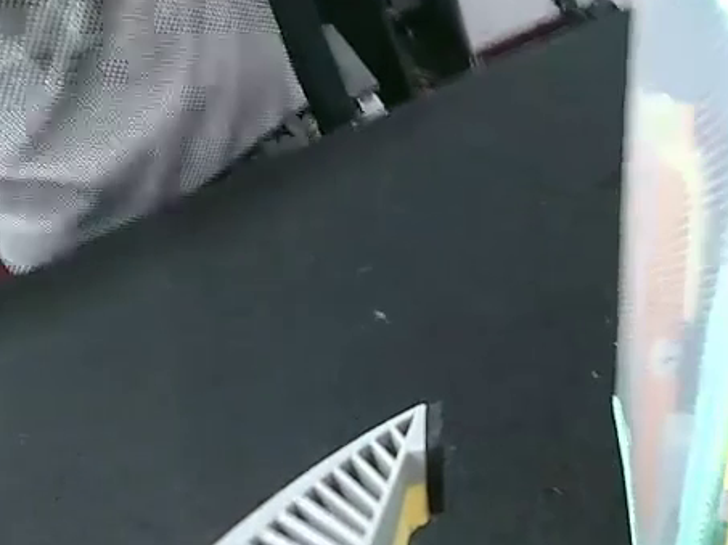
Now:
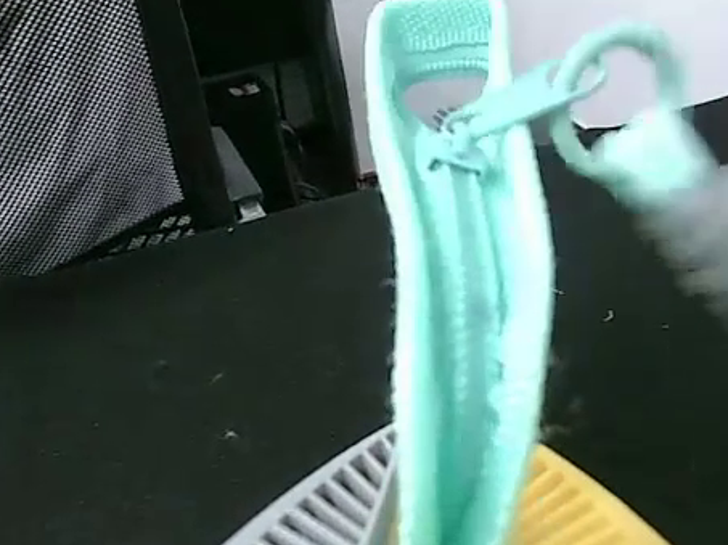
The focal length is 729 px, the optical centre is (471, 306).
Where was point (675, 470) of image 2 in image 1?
out of view
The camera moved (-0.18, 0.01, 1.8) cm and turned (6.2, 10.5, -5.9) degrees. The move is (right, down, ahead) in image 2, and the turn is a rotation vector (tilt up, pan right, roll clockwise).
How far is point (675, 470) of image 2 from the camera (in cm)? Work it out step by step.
Match in image 1: out of view, so can't triangulate
Depth by eye ≈ 29.3 cm
